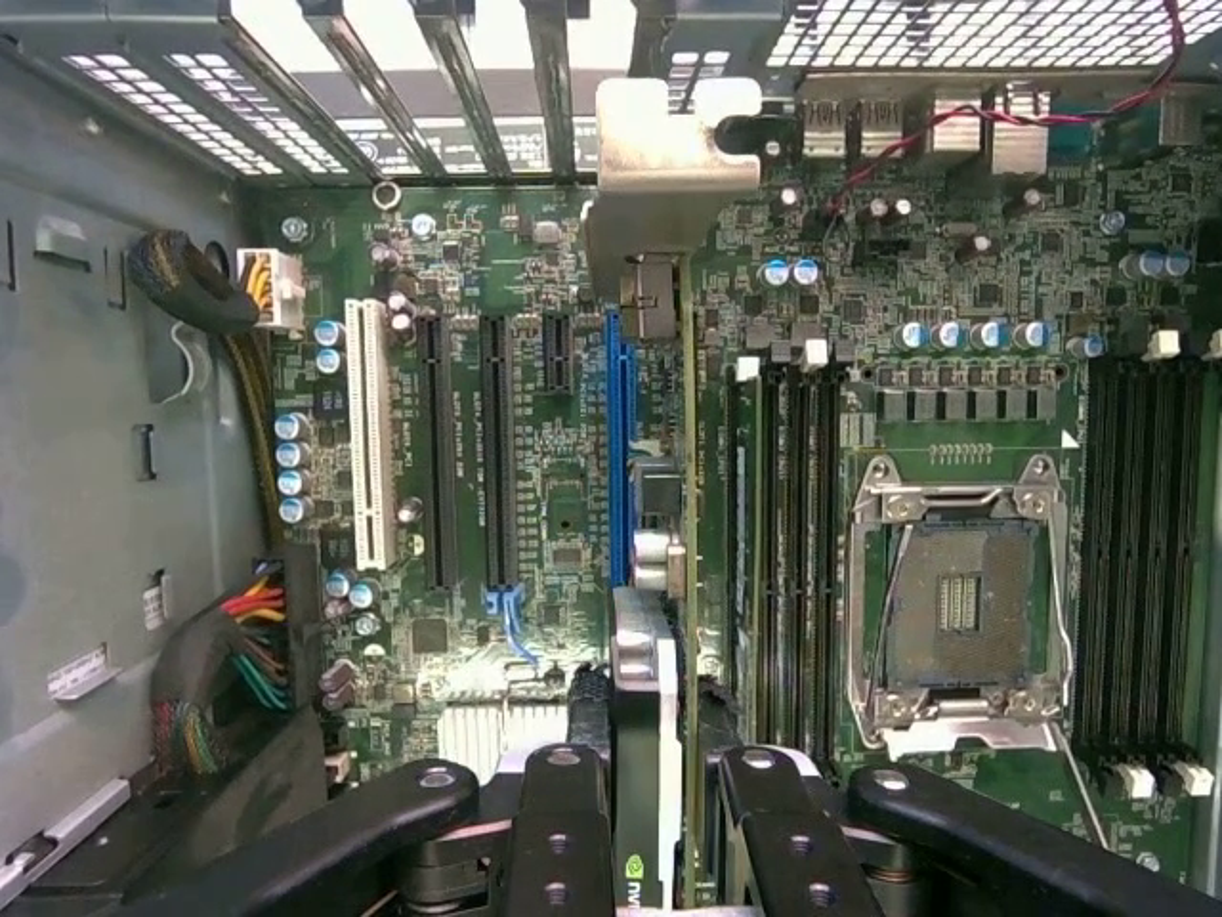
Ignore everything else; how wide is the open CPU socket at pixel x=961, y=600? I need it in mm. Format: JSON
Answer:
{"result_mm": 75}
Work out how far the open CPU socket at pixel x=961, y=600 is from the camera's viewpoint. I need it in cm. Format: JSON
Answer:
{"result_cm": 25.9}
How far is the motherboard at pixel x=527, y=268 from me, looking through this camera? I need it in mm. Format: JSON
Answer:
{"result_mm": 247}
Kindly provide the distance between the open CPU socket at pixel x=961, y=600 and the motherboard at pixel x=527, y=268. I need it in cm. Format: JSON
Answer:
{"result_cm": 18.6}
